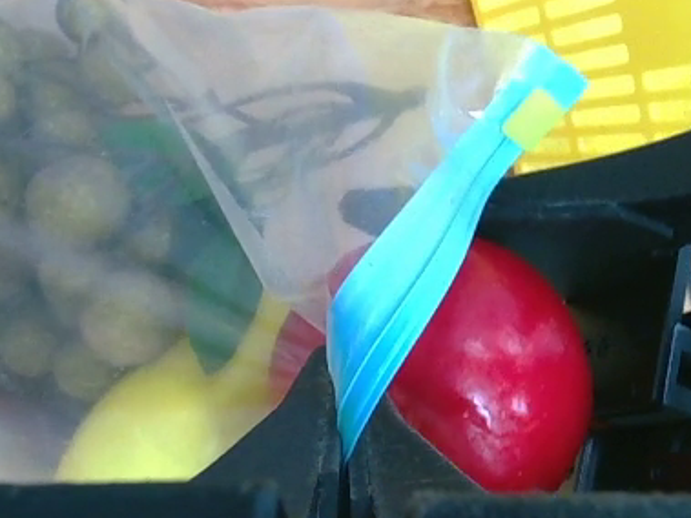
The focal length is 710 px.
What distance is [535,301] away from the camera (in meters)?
0.170

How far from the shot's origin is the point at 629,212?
16.4 cm

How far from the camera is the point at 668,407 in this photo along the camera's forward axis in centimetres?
16.5

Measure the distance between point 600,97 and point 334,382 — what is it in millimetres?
298

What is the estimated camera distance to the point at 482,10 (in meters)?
0.417

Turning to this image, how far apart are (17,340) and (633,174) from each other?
24.3cm

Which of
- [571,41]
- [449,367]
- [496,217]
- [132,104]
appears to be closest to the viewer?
[449,367]

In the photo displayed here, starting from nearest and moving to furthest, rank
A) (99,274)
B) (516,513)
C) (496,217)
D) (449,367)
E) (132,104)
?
(516,513) < (449,367) < (496,217) < (99,274) < (132,104)

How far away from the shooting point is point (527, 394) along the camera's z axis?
6.23 inches

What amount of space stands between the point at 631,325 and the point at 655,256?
1.9 centimetres

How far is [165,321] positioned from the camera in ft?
0.913

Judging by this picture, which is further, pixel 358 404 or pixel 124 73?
pixel 124 73

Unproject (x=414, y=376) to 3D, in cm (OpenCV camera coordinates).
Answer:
(1.5, 2.6, 15.5)

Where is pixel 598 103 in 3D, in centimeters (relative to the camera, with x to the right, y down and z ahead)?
(13.1, -8.0, 37.0)

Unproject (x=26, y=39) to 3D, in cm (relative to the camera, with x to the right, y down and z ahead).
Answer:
(-13.6, -9.3, 30.5)

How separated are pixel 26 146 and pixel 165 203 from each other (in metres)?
0.063

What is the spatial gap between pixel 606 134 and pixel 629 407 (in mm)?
234

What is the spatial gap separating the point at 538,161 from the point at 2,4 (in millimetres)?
289

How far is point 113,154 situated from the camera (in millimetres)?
311

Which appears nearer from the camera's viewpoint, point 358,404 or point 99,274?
point 358,404

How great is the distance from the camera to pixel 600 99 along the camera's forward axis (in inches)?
14.49

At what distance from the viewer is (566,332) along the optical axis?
0.173m

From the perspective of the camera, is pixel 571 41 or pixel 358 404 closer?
pixel 358 404
